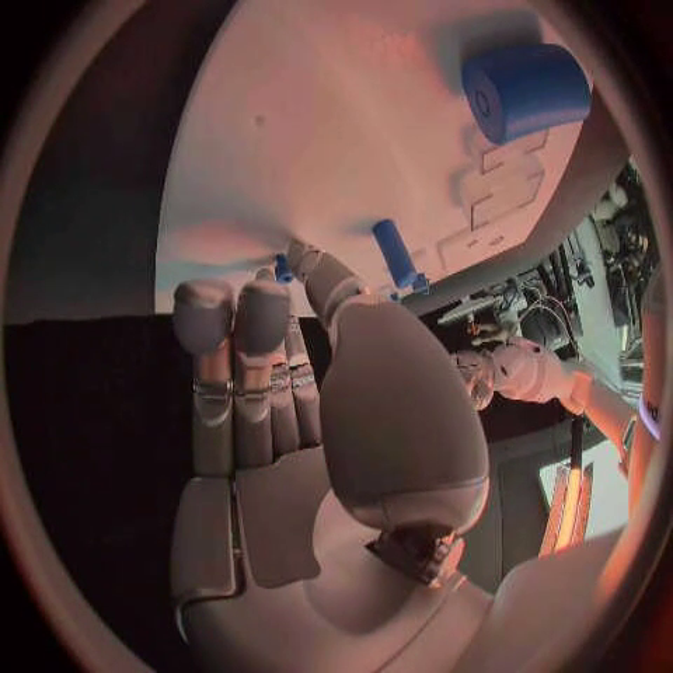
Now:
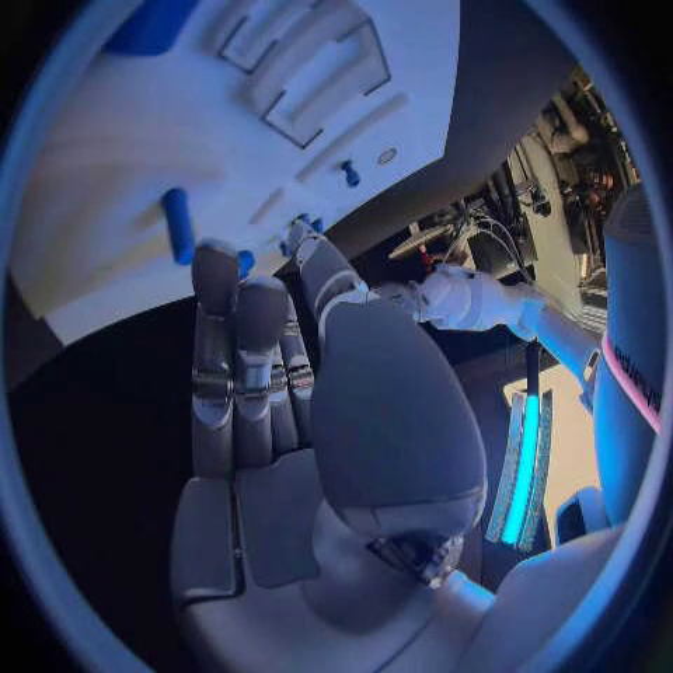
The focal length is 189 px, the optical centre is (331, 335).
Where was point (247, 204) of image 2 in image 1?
hidden
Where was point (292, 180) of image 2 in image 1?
[433, 244]
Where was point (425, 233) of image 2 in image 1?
[474, 303]
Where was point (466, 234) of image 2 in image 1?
[515, 306]
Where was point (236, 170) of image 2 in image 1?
[417, 224]
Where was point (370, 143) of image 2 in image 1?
[492, 230]
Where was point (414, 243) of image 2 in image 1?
[462, 311]
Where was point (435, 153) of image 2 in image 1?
[520, 239]
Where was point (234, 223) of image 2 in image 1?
[380, 266]
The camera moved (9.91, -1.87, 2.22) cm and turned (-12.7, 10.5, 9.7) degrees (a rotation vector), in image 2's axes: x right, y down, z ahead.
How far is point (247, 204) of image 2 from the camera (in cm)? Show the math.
Match in image 1: hidden, so can't triangulate
Depth by eye: about 14.5 cm
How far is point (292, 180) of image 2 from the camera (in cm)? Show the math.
Match in image 1: (433, 244)
Lens distortion: too large to triangulate
Depth by eye: about 14.7 cm
